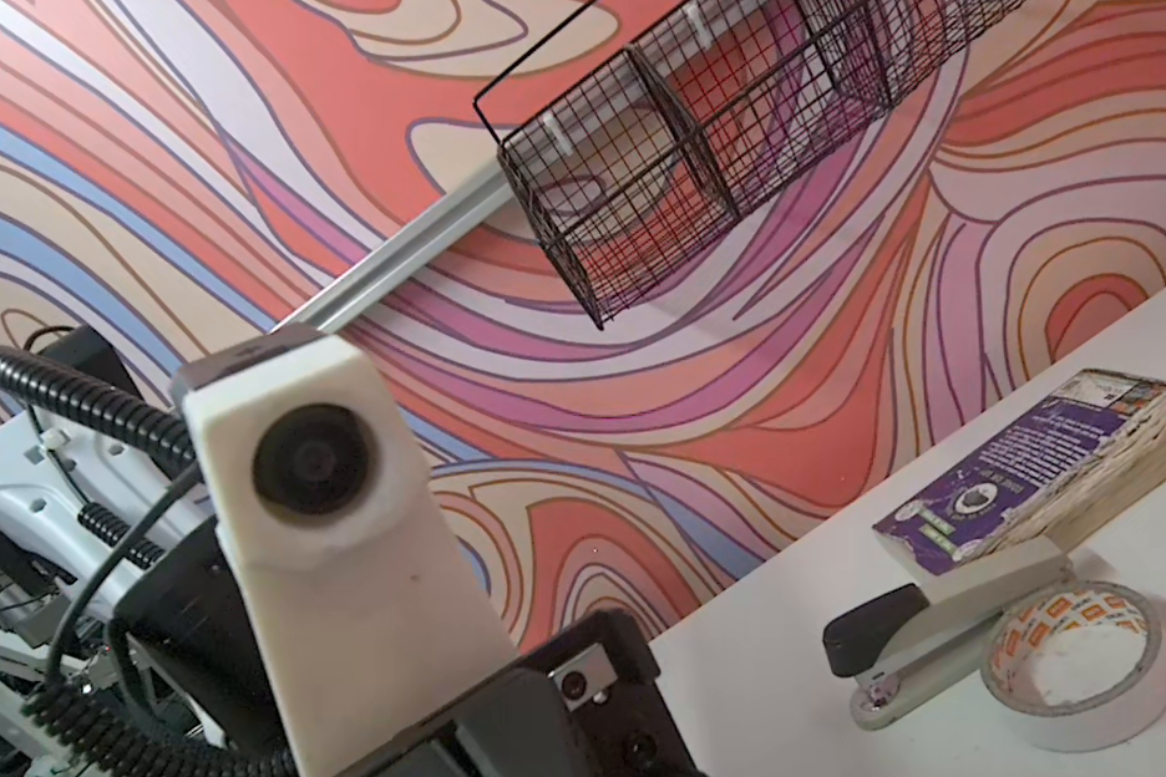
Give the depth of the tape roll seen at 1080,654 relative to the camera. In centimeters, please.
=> Roughly 43.8 cm
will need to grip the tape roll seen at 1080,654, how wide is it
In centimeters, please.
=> Roughly 8.5 cm
